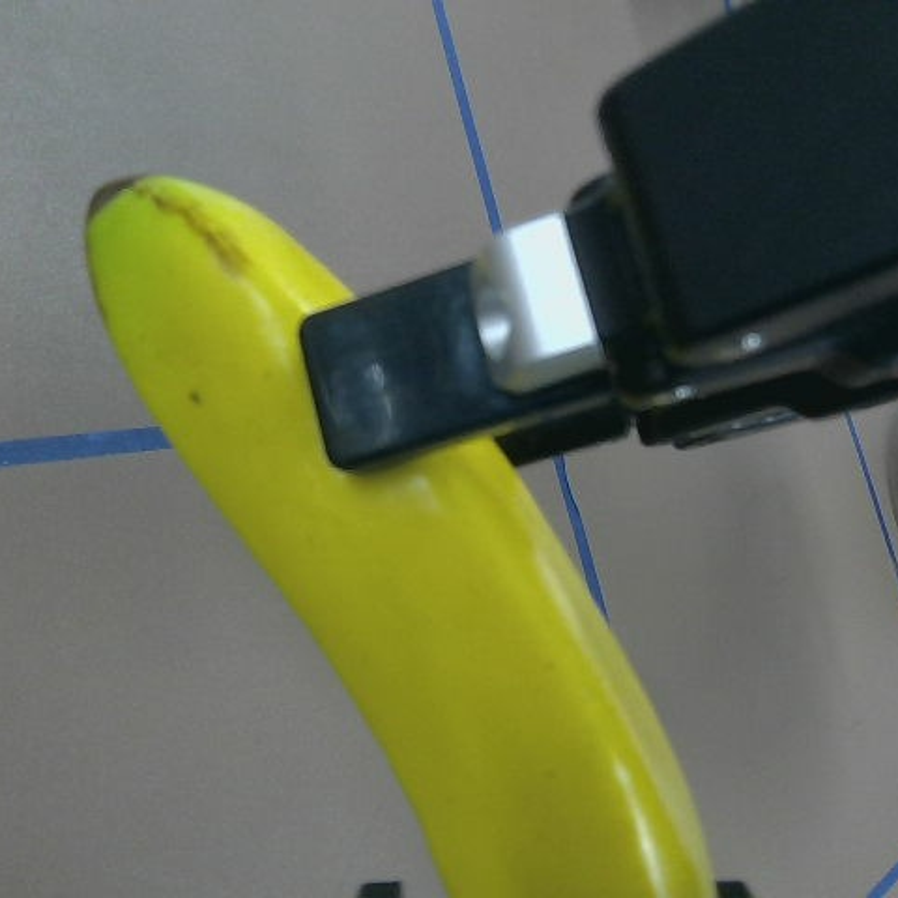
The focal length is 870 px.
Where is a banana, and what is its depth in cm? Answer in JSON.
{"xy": [427, 575], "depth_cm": 12.0}
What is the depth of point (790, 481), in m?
0.712
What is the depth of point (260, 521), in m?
0.124
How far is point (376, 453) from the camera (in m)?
0.110
